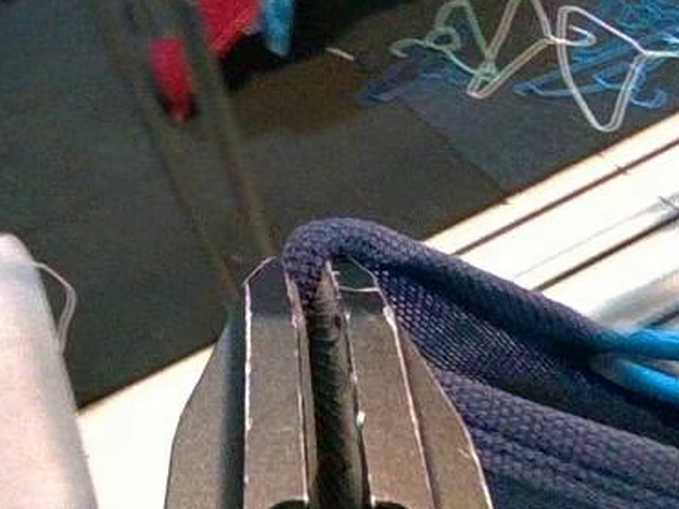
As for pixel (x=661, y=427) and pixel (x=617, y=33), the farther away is pixel (x=617, y=33).
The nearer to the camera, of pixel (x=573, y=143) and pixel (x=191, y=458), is pixel (x=191, y=458).
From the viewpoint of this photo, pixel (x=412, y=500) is 64 mm away.
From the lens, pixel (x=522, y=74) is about 1460 mm away.
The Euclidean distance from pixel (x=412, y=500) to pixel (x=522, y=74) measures 1487 mm.
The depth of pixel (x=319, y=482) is 73 mm.
